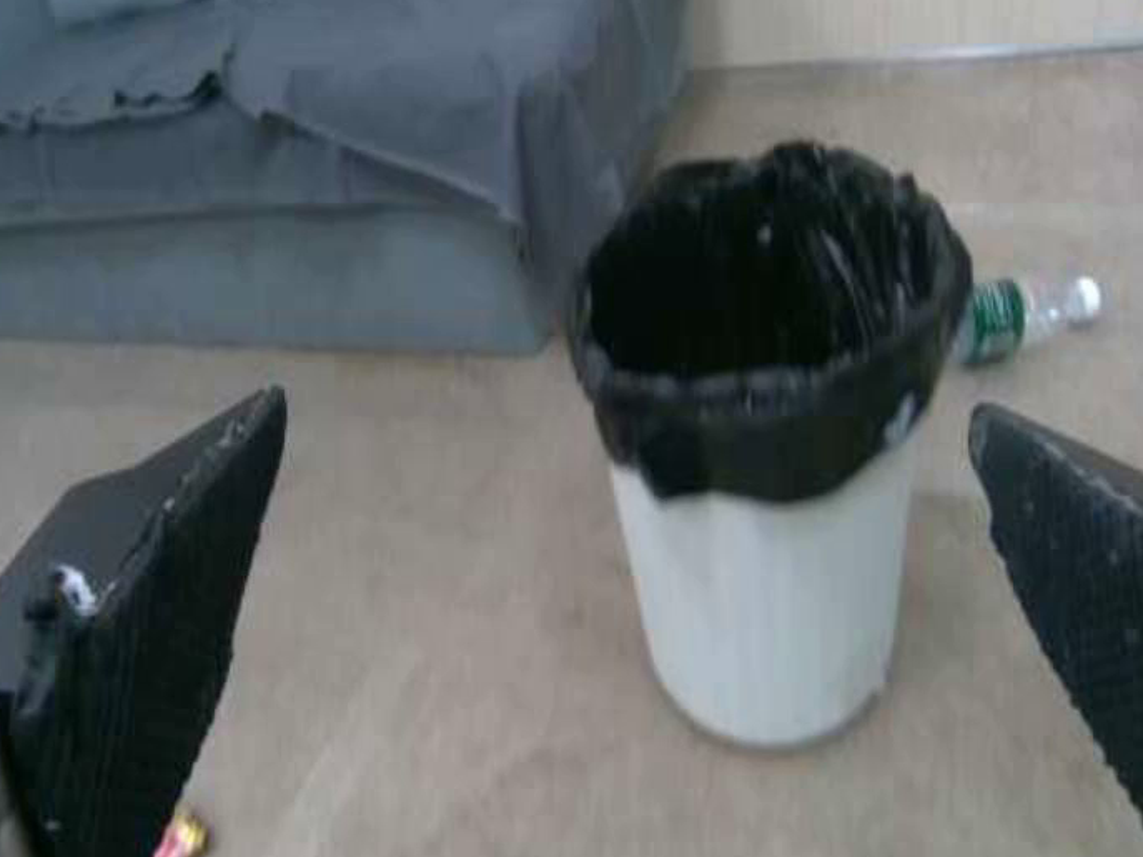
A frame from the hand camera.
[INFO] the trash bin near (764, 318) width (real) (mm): 197
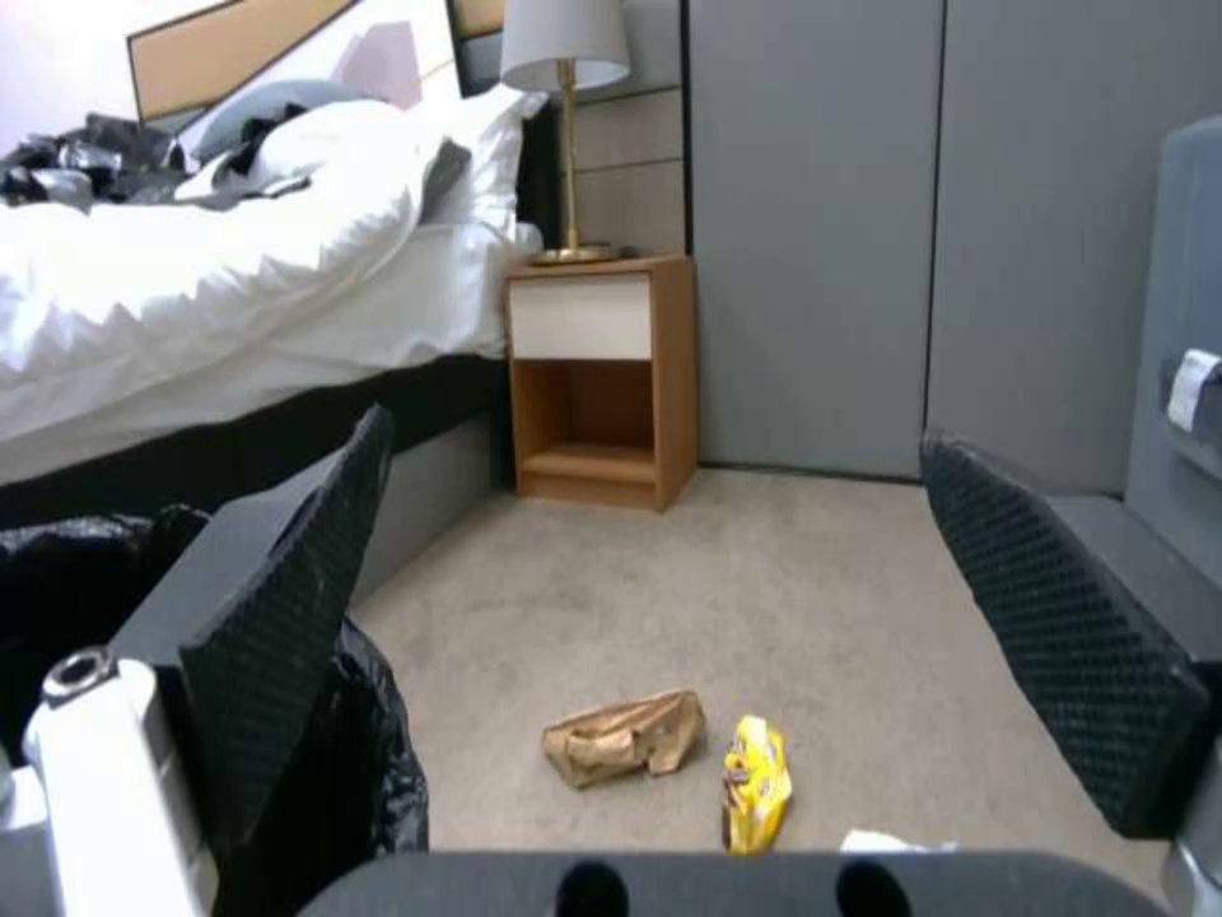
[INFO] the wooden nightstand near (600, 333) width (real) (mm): 451
